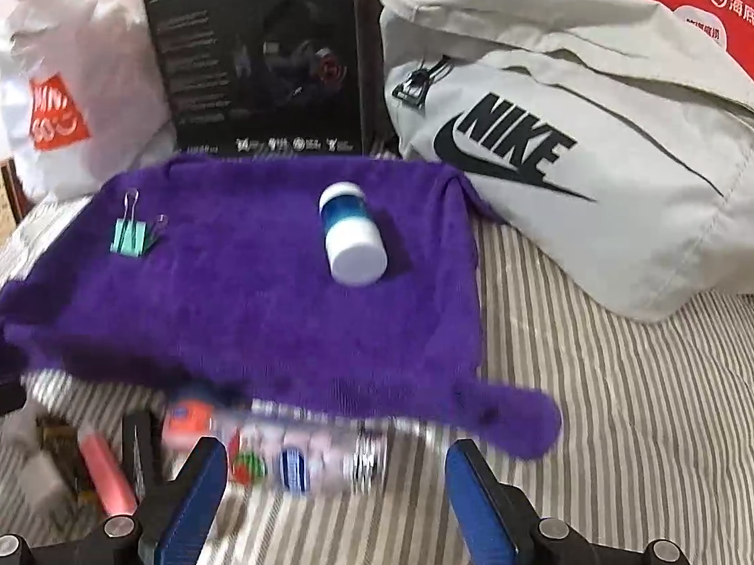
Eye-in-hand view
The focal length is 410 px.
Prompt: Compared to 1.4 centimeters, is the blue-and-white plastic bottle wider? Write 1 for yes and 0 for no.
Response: 1

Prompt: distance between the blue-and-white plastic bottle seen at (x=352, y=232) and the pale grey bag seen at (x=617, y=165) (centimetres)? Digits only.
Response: 16.9

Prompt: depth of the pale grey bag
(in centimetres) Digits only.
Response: 18.3

